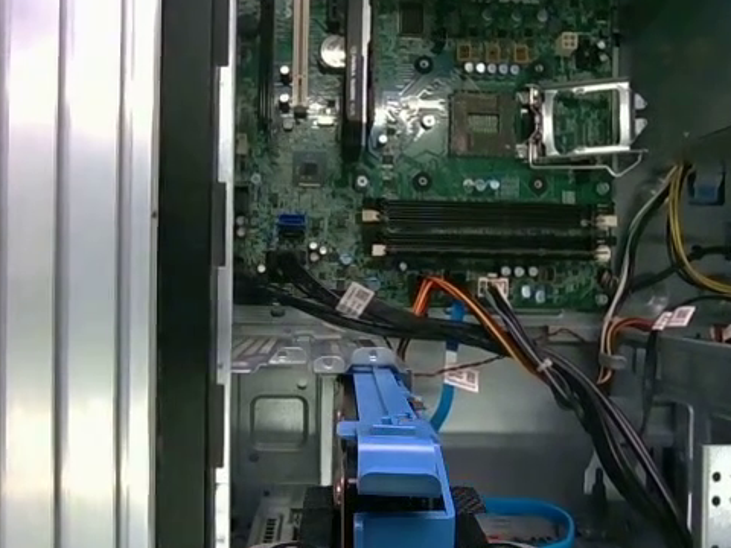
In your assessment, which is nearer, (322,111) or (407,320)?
(407,320)

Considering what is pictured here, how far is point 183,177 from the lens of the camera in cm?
22.1

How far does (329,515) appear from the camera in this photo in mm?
135

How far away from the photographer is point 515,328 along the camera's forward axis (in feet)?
1.115

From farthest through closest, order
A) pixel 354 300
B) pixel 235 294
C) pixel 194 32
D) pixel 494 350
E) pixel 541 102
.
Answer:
pixel 541 102 → pixel 235 294 → pixel 494 350 → pixel 354 300 → pixel 194 32

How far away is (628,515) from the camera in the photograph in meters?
0.374

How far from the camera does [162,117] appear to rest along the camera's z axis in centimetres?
22.1

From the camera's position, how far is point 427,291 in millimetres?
350

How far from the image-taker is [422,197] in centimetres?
38.7

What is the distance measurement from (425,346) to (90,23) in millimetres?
300

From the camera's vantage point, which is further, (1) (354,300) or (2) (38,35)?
(2) (38,35)

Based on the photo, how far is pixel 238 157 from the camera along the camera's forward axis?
14.84 inches

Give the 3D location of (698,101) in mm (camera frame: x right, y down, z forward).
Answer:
(176, -91, 323)

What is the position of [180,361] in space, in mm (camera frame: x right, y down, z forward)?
(-68, 32, 220)

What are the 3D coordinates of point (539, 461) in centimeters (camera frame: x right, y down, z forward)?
(11.8, 12.7, 40.9)

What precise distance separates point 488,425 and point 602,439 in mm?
112

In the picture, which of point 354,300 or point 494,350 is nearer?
point 354,300

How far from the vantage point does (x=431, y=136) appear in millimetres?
388

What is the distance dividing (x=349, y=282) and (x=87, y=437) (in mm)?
198

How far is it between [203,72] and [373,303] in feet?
0.468

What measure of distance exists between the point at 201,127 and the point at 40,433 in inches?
10.66

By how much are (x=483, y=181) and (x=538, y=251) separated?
2.22 inches

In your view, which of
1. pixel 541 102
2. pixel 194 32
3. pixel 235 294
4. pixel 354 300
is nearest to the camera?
pixel 194 32
